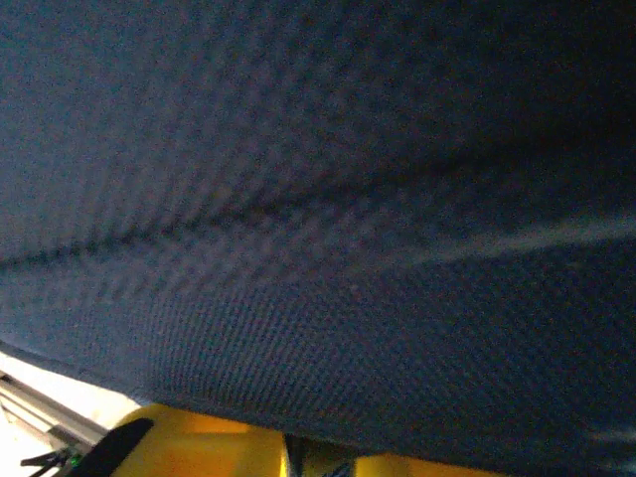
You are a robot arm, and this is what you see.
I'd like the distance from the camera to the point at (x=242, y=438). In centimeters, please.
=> 6.1
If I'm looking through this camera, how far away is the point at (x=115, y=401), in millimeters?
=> 323
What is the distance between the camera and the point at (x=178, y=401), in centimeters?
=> 6.6
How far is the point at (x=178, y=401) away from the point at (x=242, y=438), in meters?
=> 0.014
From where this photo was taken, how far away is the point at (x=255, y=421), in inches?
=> 2.4
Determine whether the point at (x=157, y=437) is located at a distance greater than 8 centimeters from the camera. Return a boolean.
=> False
